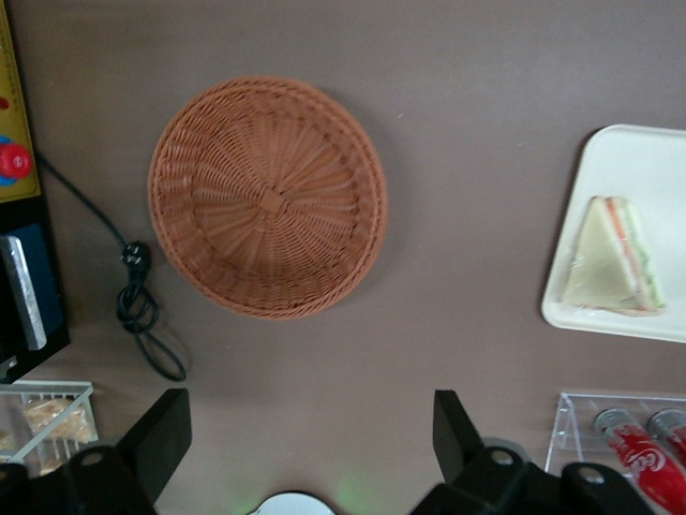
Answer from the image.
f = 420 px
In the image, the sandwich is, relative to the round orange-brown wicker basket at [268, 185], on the right.
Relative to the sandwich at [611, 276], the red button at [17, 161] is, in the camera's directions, 703 millimeters left, 137 millimeters up and 11 millimeters forward.
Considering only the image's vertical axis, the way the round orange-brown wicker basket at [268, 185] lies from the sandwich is up.
